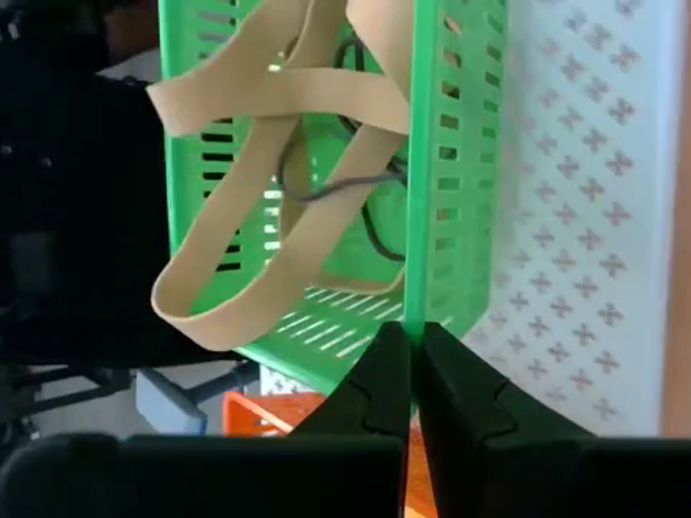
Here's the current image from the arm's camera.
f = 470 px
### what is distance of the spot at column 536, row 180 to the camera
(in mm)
Approximately 163 millimeters.

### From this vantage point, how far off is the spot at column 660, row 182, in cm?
Approximately 13.5 centimeters.

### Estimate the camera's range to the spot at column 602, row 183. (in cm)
Approximately 14.7 centimeters.

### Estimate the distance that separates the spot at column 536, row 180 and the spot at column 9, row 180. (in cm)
Approximately 78.2 centimeters.

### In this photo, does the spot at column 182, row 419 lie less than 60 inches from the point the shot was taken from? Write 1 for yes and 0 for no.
1

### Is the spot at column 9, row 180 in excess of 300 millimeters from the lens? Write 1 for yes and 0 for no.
1

